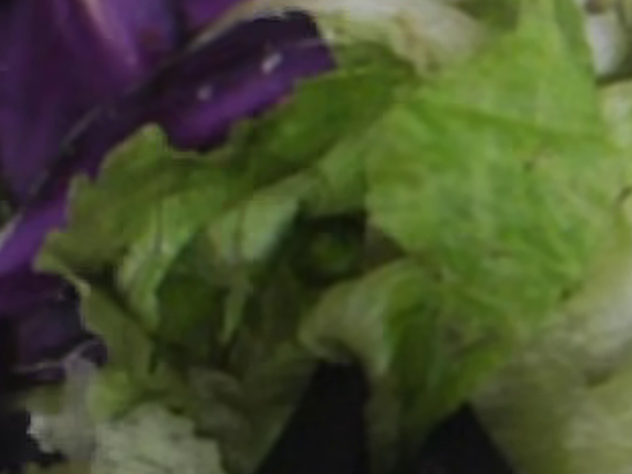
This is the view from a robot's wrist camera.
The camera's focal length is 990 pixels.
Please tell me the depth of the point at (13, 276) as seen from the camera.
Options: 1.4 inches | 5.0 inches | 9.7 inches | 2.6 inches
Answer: 5.0 inches
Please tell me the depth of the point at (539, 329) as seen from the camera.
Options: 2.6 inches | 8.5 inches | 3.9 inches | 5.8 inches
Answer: 3.9 inches
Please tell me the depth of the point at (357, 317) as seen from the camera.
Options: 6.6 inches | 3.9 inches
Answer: 3.9 inches
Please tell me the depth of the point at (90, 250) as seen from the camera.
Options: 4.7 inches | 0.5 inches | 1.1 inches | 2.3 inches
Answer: 4.7 inches
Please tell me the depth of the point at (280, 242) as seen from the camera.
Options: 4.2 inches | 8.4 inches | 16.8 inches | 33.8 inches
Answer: 4.2 inches
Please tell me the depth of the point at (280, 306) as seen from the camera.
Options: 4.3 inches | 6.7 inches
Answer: 4.3 inches
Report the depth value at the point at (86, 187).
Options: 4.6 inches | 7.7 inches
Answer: 4.6 inches
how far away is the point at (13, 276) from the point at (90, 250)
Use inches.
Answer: 0.6 inches
